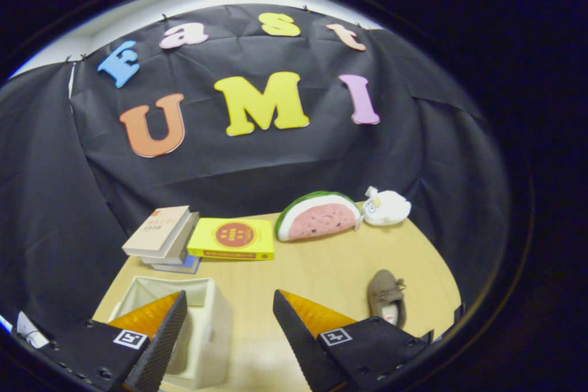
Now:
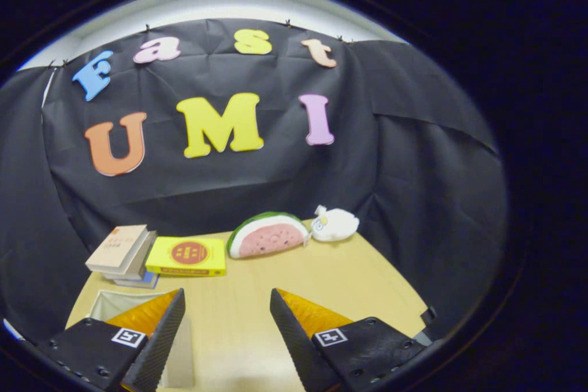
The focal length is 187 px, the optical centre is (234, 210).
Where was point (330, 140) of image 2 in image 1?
[376, 119]
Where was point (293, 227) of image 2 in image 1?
[346, 208]
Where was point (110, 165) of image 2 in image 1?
[148, 147]
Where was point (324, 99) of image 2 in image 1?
[364, 80]
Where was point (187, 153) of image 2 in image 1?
[229, 132]
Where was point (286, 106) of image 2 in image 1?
[327, 85]
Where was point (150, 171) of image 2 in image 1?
[191, 151]
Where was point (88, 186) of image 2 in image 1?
[127, 168]
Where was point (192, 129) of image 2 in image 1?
[233, 107]
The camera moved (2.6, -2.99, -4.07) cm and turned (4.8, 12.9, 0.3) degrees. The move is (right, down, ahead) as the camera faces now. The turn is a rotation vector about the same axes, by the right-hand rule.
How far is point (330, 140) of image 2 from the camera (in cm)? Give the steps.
Same point in image 1: (376, 119)
Lens distortion: too large to triangulate
Depth ≈ 78.8 cm
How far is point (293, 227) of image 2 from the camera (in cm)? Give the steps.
Same point in image 1: (346, 208)
Lens distortion: too large to triangulate
Depth ≈ 63.1 cm
